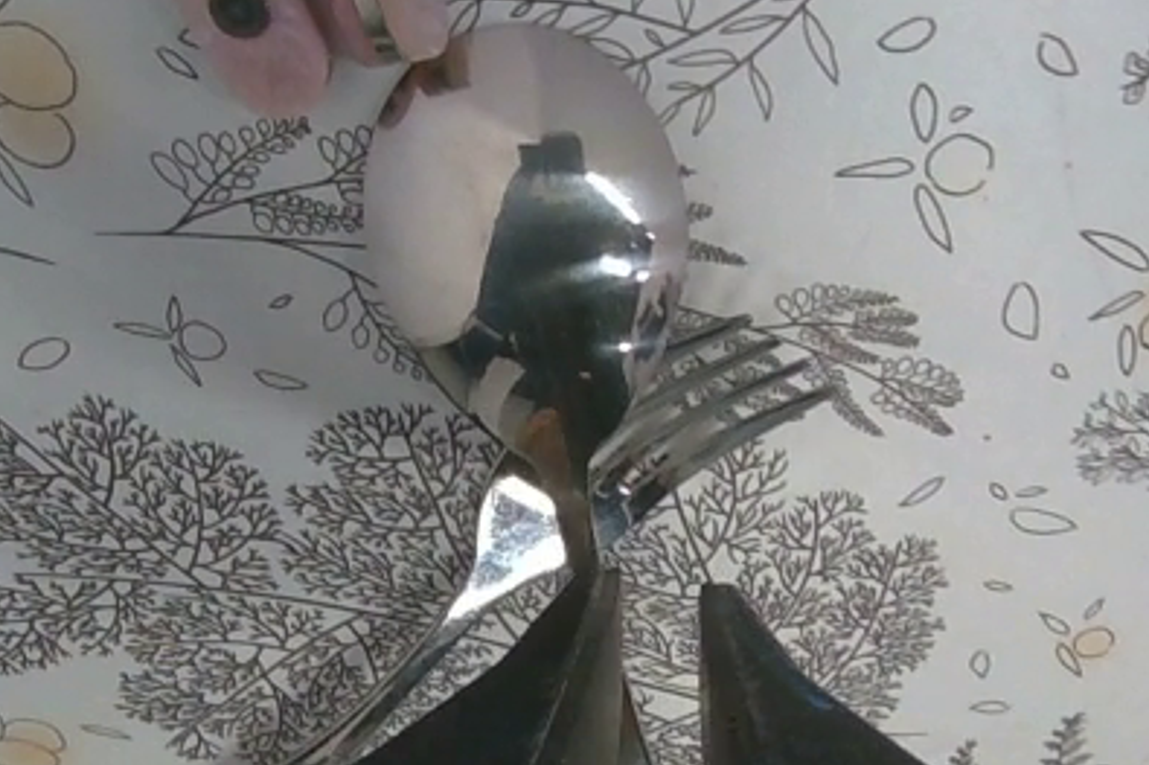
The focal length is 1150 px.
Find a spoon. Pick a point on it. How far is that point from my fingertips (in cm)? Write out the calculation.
Where the fingertips would meet: at (656, 605), depth ≈ 14.9 cm
Spoon: at (525, 187), depth ≈ 12.5 cm
Forward = object depth - fingertip depth = 12.5 - 14.9 = -2.4 cm
Right of the fingertips ≈ -1.4 cm
Down from the fingertips ≈ -4.9 cm
Straight-line distance = √(forward² + right² + down²) = √((-2.4)² + (-1.4)² + (-4.9)²) = 5.6 cm
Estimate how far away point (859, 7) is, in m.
0.13
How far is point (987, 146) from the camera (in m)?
0.14
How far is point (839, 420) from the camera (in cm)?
16.1
